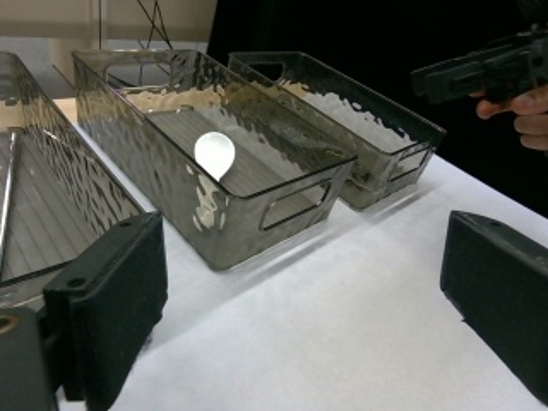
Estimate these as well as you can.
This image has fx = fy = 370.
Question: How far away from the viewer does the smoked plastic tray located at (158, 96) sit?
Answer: Estimated at 18.0 inches.

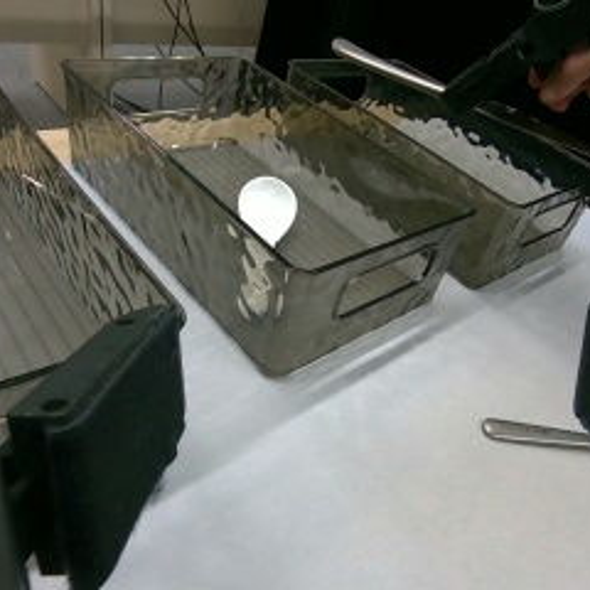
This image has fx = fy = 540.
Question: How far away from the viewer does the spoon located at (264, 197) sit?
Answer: Estimated at 15.4 inches.

